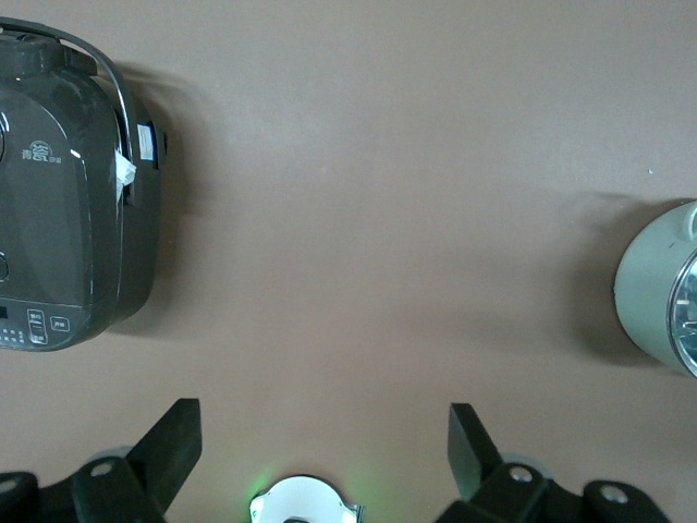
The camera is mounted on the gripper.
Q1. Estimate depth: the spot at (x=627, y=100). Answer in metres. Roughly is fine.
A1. 0.59 metres

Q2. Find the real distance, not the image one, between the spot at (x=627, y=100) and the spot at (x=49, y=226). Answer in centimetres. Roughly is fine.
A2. 76 centimetres

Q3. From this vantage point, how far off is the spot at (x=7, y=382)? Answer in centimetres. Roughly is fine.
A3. 73 centimetres

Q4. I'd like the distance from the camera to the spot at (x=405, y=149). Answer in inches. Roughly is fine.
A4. 24 inches

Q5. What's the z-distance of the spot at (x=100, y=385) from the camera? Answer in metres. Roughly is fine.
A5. 0.72 metres

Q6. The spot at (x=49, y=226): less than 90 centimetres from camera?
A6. yes

